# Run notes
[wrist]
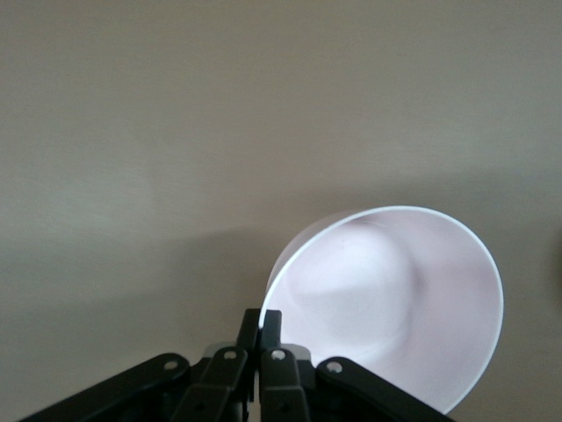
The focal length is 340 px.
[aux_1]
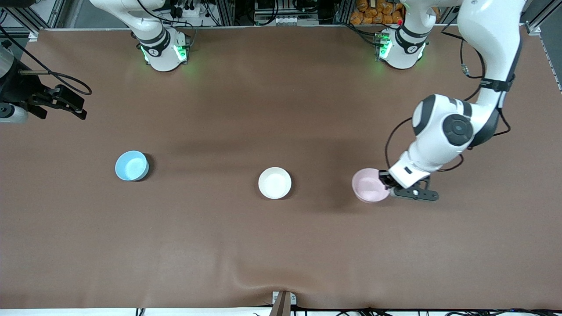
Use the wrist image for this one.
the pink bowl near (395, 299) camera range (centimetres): 19.3
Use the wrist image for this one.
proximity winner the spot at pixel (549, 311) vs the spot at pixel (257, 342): spot at pixel (257, 342)
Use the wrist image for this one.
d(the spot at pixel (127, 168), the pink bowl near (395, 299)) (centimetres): 23.8
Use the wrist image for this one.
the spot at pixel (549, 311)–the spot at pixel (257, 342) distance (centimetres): 32.6
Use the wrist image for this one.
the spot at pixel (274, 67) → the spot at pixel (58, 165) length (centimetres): 20.4
